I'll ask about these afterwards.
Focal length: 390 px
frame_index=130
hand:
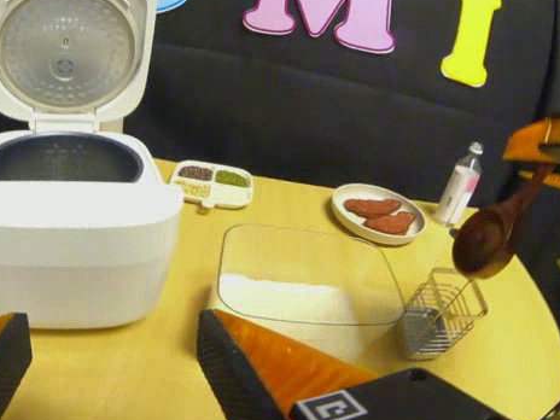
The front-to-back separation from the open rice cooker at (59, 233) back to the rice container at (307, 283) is 26.0cm.
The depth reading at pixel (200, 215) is 64.9cm.
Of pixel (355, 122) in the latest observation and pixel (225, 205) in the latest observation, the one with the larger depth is pixel (355, 122) in the latest observation.
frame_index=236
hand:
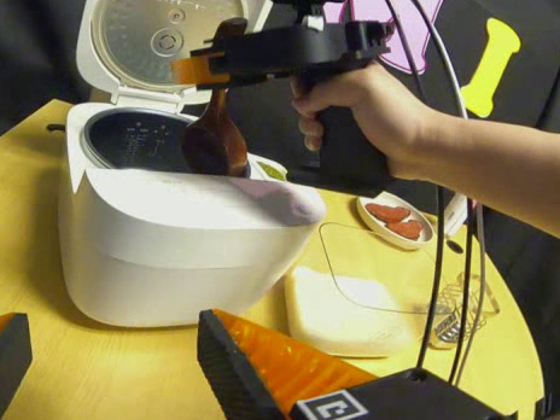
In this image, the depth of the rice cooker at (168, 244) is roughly 28.1cm.
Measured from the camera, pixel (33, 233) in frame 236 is 39.7cm away.
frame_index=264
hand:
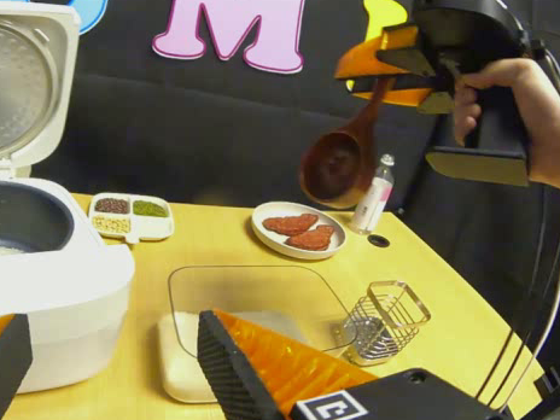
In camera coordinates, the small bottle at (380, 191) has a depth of 84.0cm.
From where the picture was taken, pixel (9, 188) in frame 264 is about 39.1cm away.
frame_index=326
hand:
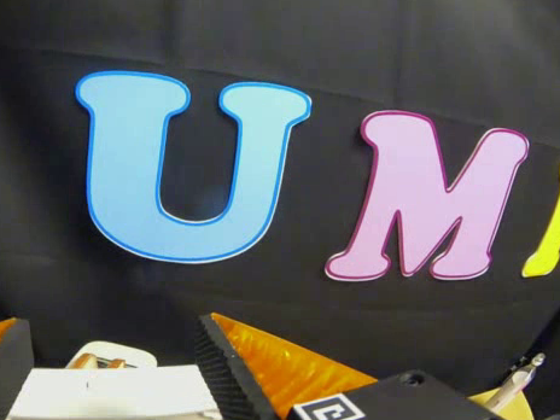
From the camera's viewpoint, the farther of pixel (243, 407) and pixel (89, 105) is pixel (89, 105).
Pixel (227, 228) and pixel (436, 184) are 34.5cm apart.
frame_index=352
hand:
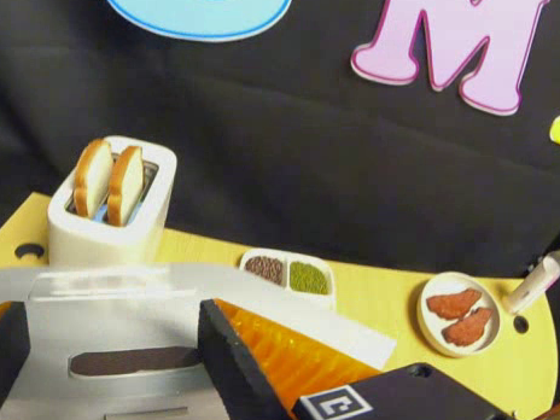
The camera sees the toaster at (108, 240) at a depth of 38.5cm.
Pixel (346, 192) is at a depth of 66.1cm.
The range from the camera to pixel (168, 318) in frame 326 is 57.6cm.
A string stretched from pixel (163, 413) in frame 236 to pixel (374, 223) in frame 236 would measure 58.3cm.
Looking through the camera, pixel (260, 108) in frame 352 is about 55.0cm away.
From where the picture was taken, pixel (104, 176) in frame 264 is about 75.7cm away.
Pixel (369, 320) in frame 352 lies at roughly 60.6cm from the camera.
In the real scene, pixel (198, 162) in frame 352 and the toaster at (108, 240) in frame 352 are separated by 25.1cm, point to point.
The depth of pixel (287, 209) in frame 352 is 67.1cm.
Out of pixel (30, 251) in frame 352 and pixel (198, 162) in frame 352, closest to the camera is pixel (30, 251) in frame 352.
